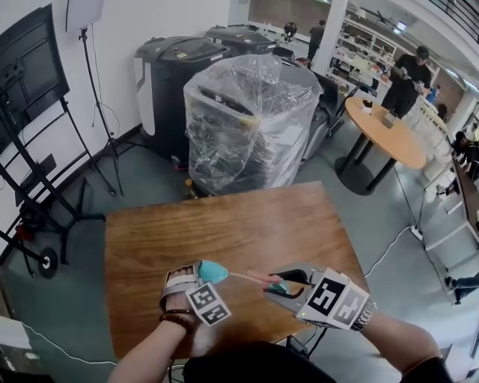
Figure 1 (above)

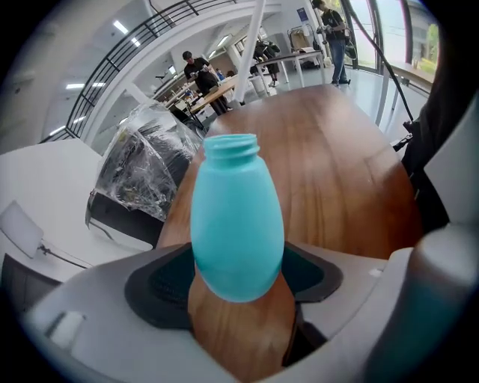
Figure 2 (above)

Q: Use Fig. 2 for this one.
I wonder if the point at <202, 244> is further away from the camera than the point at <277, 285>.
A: No.
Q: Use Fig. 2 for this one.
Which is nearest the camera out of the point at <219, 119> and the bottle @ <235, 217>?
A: bottle @ <235, 217>
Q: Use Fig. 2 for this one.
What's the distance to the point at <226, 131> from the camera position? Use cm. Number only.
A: 41.0
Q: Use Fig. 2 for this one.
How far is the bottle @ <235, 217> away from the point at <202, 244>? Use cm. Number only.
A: 2.8
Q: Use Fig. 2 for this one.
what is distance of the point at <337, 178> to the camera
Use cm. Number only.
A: 15.8
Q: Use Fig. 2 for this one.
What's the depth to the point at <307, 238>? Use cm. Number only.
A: 14.2
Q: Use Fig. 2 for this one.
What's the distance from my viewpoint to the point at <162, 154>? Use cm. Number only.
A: 45.2
